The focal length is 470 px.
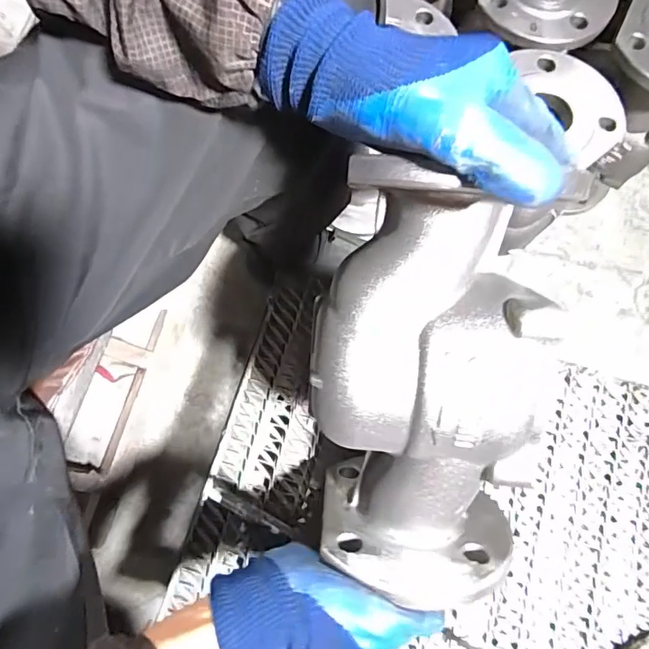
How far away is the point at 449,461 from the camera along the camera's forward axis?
0.976 ft

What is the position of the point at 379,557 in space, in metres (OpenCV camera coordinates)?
(0.037, 0.159, 0.319)

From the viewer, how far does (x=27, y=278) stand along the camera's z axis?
31.3 centimetres

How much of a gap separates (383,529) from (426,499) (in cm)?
4.9

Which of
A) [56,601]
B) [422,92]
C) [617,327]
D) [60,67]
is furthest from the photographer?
[617,327]

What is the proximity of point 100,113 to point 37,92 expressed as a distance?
3.9 centimetres

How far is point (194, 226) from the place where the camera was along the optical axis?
353 millimetres

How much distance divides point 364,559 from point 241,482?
16.8 centimetres

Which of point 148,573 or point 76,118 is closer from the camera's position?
point 76,118

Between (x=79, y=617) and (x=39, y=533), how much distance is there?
0.068 meters

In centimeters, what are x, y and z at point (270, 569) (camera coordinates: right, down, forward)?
(-3.5, 15.8, 30.3)

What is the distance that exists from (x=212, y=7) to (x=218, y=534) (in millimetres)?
412

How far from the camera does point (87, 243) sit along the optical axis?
1.048ft

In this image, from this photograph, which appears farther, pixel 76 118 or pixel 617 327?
pixel 617 327

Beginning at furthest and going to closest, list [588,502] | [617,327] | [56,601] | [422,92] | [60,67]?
[617,327]
[588,502]
[56,601]
[60,67]
[422,92]

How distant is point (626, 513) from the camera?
454 millimetres

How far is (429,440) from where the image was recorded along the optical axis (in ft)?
0.944

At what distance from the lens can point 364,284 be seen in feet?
0.943

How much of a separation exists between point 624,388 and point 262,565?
1.312 feet

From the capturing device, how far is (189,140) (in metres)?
0.305

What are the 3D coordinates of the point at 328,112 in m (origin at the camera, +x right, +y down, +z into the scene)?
(0.002, -0.105, 0.232)

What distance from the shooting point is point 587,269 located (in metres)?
0.723

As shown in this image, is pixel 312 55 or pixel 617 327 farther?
pixel 617 327
